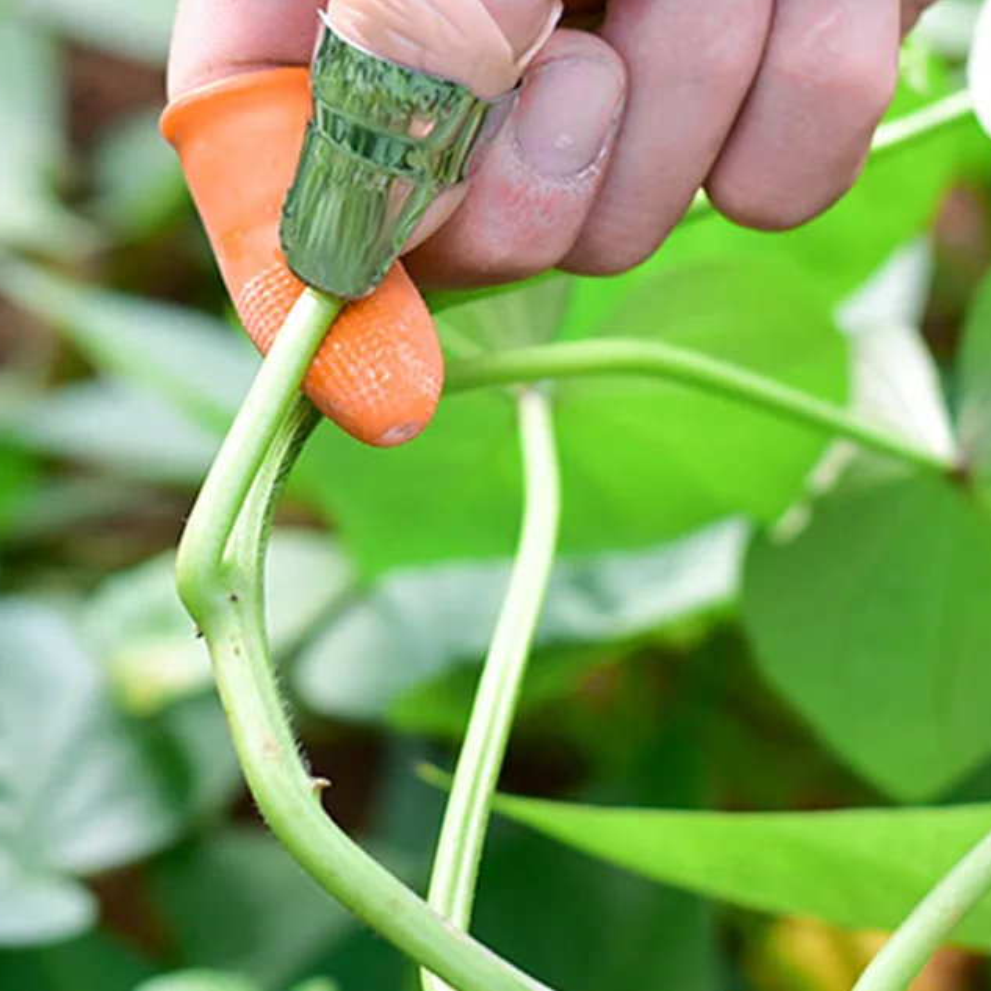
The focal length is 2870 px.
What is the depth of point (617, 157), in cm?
32.4
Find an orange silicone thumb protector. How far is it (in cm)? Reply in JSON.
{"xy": [255, 274], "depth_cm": 31.2}
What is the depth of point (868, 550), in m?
0.423
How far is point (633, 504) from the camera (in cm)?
44.7
